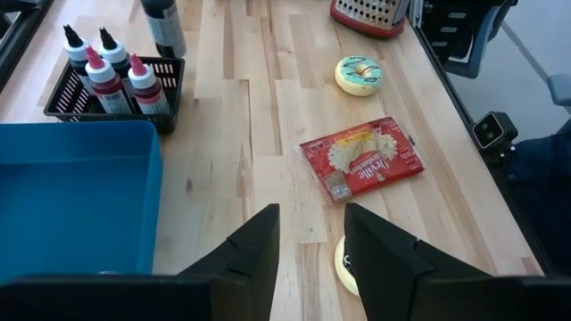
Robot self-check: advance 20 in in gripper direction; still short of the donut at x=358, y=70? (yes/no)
no
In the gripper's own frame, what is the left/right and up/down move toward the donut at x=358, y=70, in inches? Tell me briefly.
Correction is 4.3 in right and 1.4 in up.
